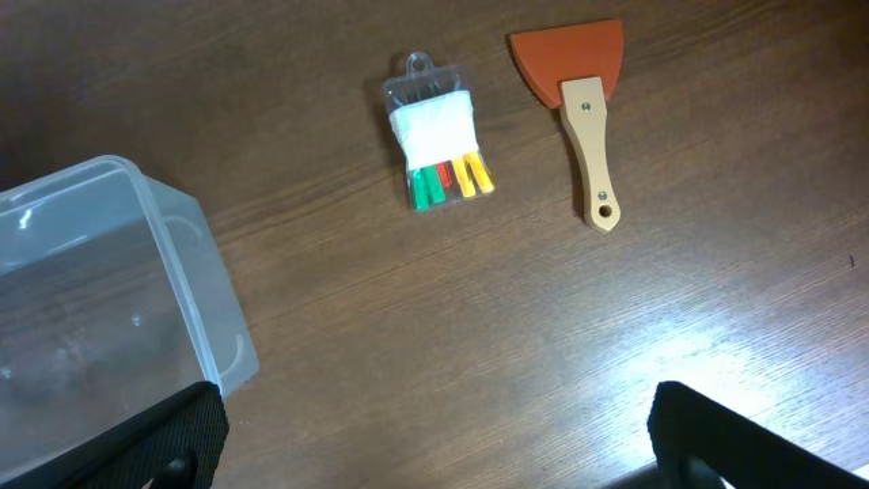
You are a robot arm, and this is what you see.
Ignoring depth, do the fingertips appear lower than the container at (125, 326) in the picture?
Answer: Yes.
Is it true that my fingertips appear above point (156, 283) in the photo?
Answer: No.
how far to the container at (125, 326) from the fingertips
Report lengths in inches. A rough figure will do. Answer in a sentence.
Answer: The container at (125, 326) is located 15 inches from the end effector's fingertips.
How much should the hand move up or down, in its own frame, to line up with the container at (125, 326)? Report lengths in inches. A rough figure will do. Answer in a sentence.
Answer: The gripper's vertical error to the container at (125, 326), expressed in its own frame, is 6 inches down.
